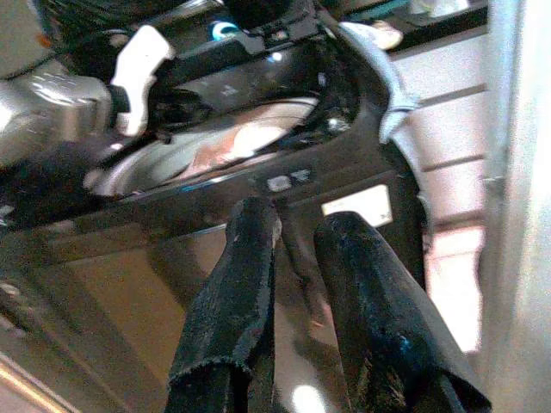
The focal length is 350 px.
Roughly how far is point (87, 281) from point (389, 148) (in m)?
0.39

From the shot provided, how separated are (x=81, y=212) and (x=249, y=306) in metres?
0.40

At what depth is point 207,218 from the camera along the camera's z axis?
1.186 ft

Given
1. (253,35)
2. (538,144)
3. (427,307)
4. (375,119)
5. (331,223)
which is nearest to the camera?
(427,307)

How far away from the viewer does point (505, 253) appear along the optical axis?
0.24 meters

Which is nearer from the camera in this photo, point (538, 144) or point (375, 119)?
point (538, 144)

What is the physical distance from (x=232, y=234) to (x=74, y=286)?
0.45m

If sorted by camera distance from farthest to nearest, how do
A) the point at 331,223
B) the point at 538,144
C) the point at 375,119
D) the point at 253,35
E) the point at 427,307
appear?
the point at 253,35 > the point at 375,119 > the point at 538,144 > the point at 331,223 > the point at 427,307

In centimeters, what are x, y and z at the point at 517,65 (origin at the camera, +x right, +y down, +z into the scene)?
(12.7, -7.2, 18.3)

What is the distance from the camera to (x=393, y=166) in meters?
0.33

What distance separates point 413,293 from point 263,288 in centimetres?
2.8

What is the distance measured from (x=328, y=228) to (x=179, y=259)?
33.5cm

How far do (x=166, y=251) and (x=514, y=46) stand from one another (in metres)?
0.36

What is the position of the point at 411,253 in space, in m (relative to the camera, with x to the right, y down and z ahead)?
(0.148, 0.056, 0.382)

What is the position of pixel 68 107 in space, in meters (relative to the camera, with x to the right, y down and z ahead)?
(-0.179, -0.082, 0.300)

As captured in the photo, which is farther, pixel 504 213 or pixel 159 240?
pixel 159 240

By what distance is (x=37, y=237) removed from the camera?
414 mm

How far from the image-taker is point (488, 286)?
278 millimetres

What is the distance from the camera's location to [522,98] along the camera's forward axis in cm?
18.8

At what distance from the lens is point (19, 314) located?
1.587ft

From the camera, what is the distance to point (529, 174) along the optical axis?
0.662 ft

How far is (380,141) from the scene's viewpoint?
1.045ft

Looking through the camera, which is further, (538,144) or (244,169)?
(244,169)
